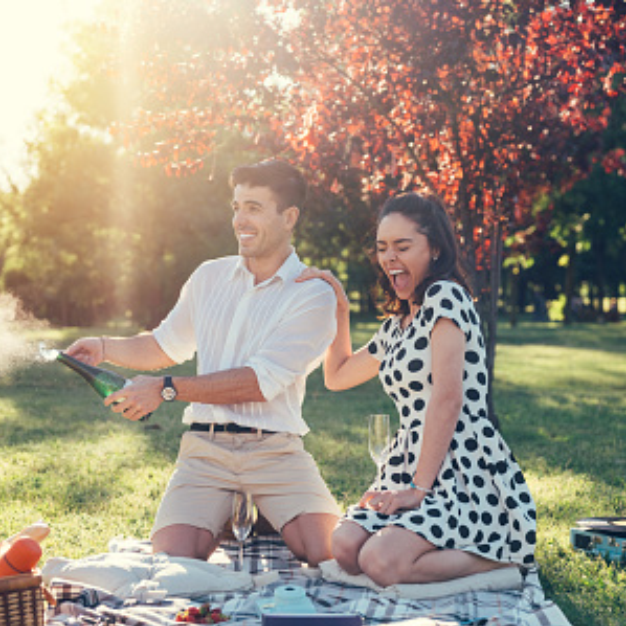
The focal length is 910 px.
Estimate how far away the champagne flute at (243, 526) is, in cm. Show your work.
Edge pixels: (242, 491), (242, 570)
Real span: about 38.6 cm
Span in pixels = 570 - 491 = 79 px
Depth = focal length * real span / span in pixels = 910 * 38.6 / 79 = 444.6 cm
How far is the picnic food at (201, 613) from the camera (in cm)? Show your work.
Edge pixels: (175, 619), (227, 616)
Real span: about 23.2 cm
Span in pixels = sqrt((227 - 175)^2 + (619 - 616)^2) = 52 px
Depth = focal length * real span / span in pixels = 910 * 23.2 / 52 = 406.0 cm
